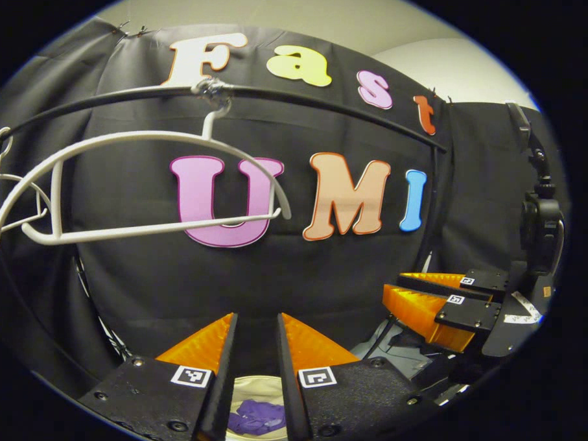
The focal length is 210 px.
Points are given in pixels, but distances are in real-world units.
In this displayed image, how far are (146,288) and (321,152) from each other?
2.329ft

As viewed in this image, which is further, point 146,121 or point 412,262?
point 412,262

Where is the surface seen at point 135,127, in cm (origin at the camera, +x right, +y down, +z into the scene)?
(-45.1, -32.1, 41.8)

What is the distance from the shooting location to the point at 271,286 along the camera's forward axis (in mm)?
626

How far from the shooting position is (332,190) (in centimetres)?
61.9

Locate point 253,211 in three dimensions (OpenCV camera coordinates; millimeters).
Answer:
(-112, -30, 572)

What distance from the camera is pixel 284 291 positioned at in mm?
646

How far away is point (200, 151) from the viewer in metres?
0.498

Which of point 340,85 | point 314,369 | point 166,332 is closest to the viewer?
point 314,369

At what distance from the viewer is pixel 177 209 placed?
0.501 meters

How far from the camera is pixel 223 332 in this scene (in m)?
0.112

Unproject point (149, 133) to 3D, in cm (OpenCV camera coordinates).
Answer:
(-11.2, -8.2, 12.3)

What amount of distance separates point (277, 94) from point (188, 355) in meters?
0.289

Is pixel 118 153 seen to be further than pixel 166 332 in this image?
No

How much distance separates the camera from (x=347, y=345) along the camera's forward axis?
2.557 ft

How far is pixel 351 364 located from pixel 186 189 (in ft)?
1.861

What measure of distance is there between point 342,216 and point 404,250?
0.407 meters

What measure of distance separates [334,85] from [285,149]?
0.360 meters

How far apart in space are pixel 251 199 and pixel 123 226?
0.385m

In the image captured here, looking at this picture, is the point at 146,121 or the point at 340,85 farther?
the point at 340,85

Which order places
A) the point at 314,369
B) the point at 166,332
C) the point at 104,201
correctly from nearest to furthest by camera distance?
the point at 314,369 < the point at 104,201 < the point at 166,332

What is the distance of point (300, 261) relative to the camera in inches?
25.40

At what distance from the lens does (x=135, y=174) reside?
0.437 m
